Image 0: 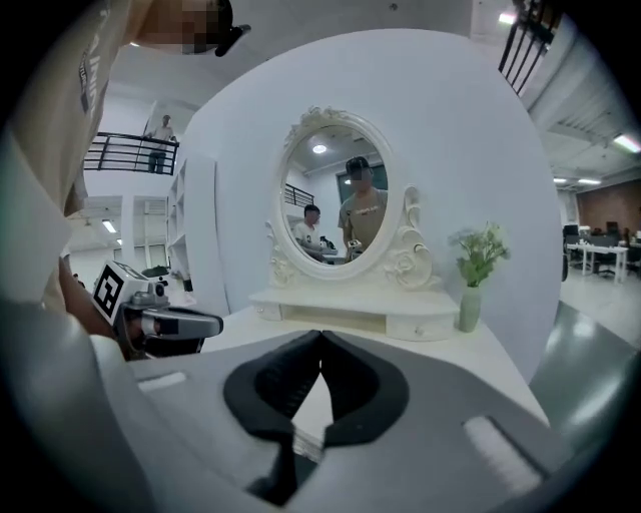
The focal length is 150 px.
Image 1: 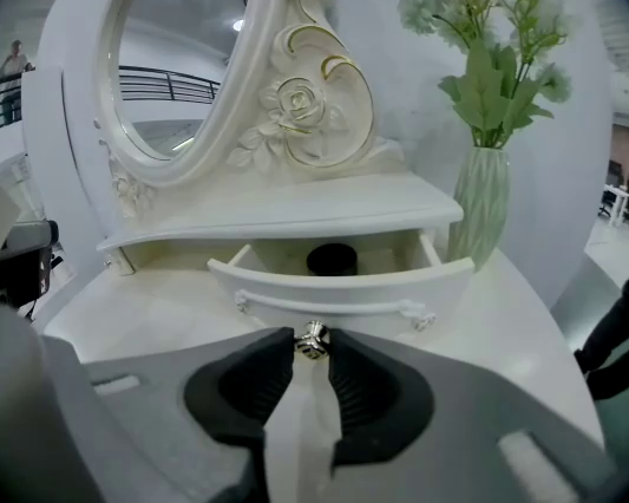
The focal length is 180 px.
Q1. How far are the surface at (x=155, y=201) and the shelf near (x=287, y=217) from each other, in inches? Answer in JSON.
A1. {"result_in": 15.9}

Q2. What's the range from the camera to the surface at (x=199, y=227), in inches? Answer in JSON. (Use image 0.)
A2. {"result_in": 37.3}

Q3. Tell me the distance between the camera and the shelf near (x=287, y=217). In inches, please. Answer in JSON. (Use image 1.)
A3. {"result_in": 5.2}

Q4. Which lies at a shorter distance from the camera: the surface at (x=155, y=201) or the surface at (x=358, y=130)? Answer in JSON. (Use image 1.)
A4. {"result": "surface at (x=358, y=130)"}

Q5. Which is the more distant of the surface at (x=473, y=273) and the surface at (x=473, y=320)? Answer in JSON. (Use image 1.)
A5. {"result": "surface at (x=473, y=273)"}

